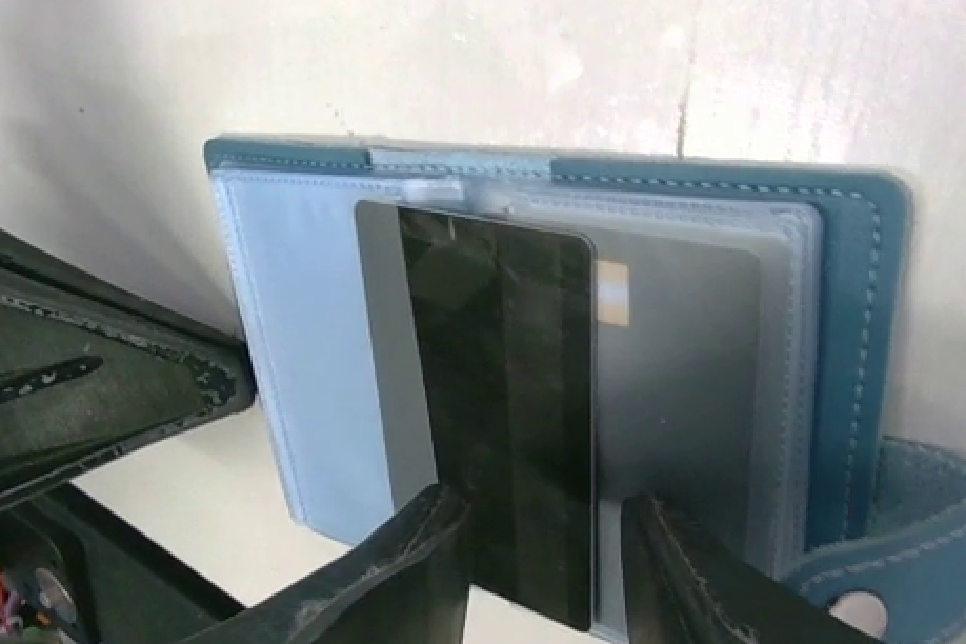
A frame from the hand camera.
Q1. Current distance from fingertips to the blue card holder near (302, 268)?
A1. approximately 7.7 centimetres

